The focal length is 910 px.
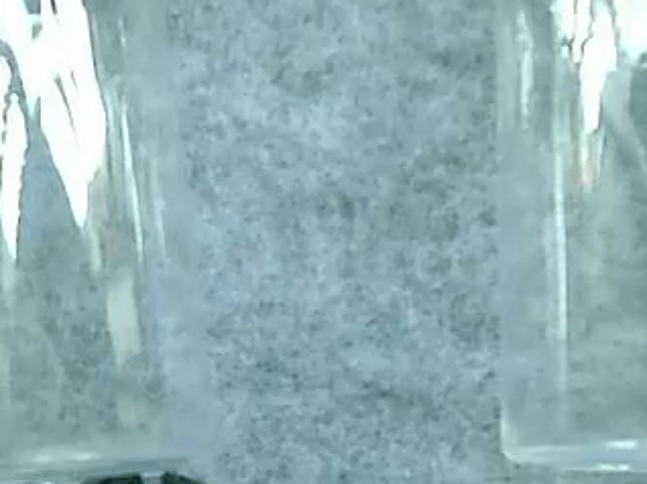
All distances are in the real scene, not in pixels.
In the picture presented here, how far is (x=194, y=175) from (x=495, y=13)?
54 mm

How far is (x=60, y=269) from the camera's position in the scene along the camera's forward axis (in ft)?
0.46

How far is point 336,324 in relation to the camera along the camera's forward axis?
14.0 centimetres

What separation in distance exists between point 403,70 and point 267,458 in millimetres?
65

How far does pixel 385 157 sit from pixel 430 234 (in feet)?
0.05

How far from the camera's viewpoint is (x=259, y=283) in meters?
0.14

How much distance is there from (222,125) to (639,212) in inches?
2.56

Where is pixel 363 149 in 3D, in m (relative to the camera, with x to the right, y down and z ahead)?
(0.006, -0.014, 0.147)

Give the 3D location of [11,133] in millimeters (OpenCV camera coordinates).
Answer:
(-50, -17, 143)

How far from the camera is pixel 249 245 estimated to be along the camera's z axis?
0.14 m

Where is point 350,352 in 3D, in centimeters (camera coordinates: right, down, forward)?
(0.4, 1.7, 13.9)

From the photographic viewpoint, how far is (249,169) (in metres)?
0.15

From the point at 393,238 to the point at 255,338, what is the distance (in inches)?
1.04

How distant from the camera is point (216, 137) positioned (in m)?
0.15

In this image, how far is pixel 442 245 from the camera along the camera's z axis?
14.4cm

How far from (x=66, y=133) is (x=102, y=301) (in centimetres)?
2.8

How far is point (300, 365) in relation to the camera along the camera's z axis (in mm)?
139

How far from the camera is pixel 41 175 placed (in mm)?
144
